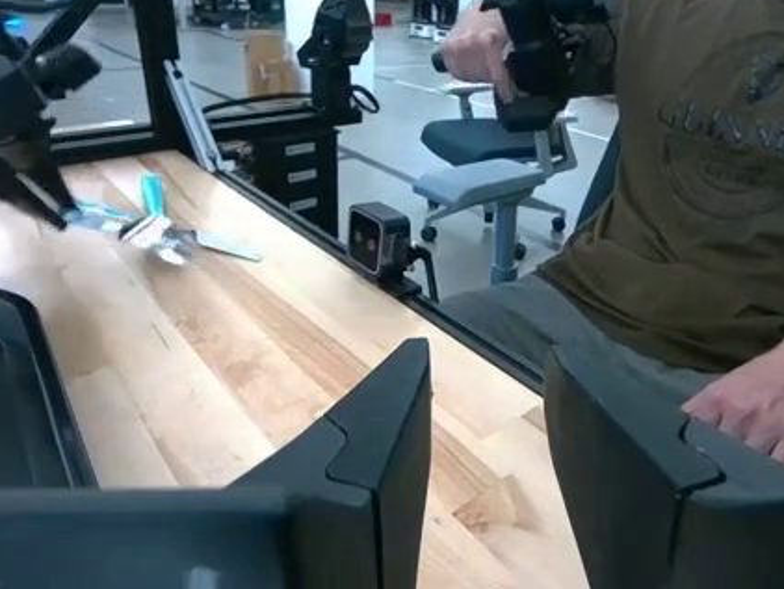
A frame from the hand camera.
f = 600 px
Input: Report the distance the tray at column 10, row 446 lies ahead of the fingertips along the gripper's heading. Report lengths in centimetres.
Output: Along where the gripper points, the separation between its tips and the tray at column 10, row 446 is 15.5 centimetres.
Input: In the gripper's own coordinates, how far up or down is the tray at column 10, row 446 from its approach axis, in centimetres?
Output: The TCP, moving up or down in the tool frame to center on the tray at column 10, row 446, needs to go 13.7 centimetres down.
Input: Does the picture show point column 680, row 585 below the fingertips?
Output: Yes.
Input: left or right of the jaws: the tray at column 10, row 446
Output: To reach the tray at column 10, row 446, the hand has to go left.
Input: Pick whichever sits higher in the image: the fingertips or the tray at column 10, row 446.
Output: The fingertips are higher in the image.
